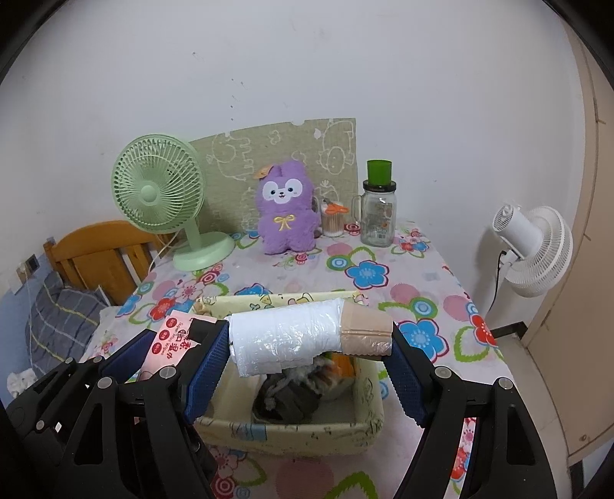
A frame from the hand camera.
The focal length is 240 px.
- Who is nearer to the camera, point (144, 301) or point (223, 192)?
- Point (144, 301)
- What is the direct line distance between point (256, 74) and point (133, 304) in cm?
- 60.8 cm
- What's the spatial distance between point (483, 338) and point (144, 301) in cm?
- 63.7 cm
